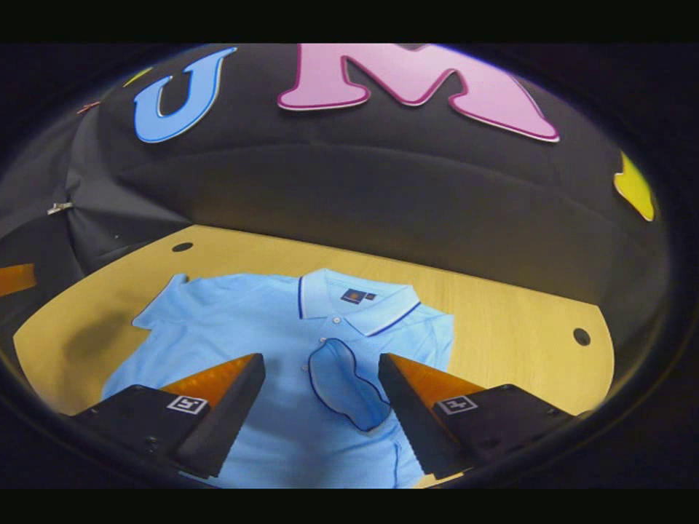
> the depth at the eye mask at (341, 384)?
18.7 centimeters.
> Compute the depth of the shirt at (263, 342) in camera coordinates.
22.8 centimeters.
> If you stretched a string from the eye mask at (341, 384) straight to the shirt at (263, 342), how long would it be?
10.8 centimeters.
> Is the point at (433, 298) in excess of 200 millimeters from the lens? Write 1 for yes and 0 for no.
1
